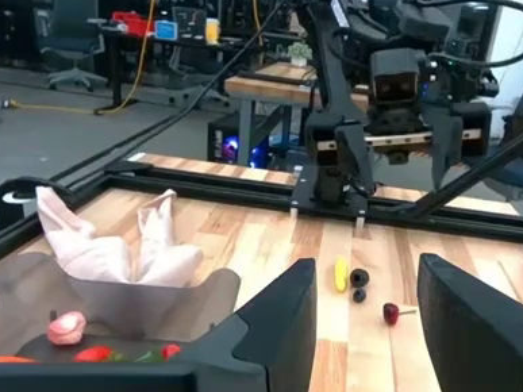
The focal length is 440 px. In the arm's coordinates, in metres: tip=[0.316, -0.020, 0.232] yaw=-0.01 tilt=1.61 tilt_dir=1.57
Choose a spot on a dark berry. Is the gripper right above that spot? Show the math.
Dark berry: pixel (358, 277)
Going straight down, the gripper lands: below the picture
Error right in the picture ≈ 0.058 m
Error up in the picture ≈ 0.382 m
Picture right, in the arm's axes = (cos(yaw), sin(yaw)) = (cos(-0.01), sin(-0.01)) = (1.000, -0.010)
Picture up, in the arm's axes = (-sin(yaw), cos(yaw)) = (0.010, 1.000)
Move = error right × picture right + error up × picture up = 0.058 × (1.000, -0.010) + 0.382 × (0.010, 1.000) = (0.062, 0.381) m
Goal = tip + move = (0.316, -0.020) + (0.062, 0.381) = (0.378, 0.361) m
Length of the move = √(0.062² + 0.381²) = 0.386 m
Lined up (within 0.02 m)? 0.386 ≥ 0.02, so no
